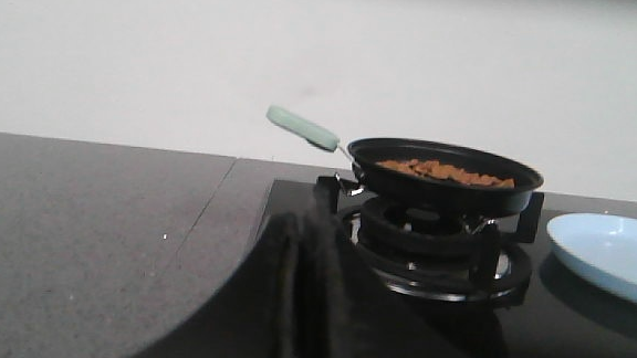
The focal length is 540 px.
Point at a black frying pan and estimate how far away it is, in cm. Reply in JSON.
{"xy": [444, 196], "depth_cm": 39.8}
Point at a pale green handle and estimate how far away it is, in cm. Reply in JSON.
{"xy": [283, 118], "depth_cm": 42.5}
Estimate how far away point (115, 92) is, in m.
0.740
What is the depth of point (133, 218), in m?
0.509
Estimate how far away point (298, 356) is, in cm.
8.3
